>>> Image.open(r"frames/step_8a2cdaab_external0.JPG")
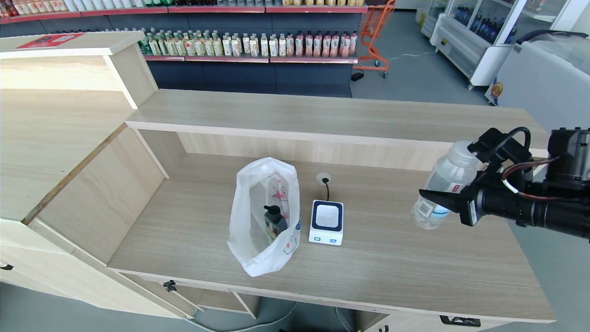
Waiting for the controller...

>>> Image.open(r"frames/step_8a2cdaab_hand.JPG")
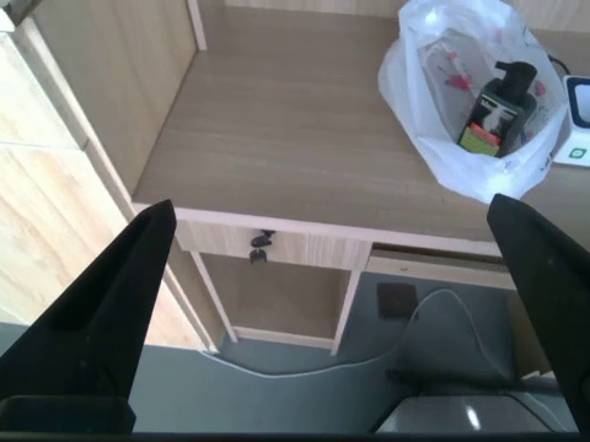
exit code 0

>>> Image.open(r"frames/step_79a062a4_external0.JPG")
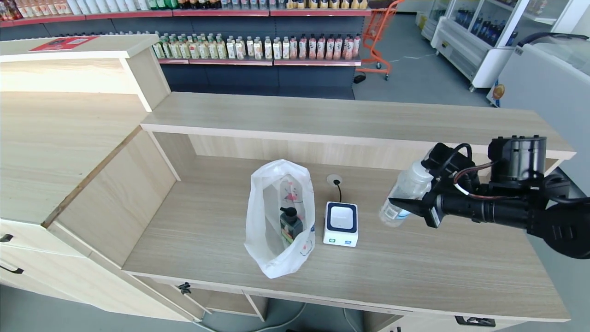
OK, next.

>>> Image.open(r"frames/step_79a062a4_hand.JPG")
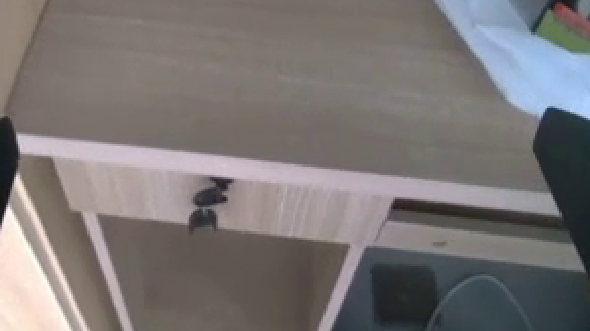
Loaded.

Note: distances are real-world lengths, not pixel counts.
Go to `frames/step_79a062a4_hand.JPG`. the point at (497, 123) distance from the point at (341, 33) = 14.1 cm
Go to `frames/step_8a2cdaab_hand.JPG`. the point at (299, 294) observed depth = 103.4 cm
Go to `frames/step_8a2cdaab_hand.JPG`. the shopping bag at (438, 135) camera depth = 47.2 cm
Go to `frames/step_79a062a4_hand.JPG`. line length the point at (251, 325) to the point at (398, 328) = 26.8 cm
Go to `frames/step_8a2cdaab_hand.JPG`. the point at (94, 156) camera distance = 42.3 cm
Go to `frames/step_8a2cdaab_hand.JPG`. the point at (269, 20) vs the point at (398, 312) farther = the point at (398, 312)
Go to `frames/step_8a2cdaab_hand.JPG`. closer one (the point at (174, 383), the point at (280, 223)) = the point at (280, 223)
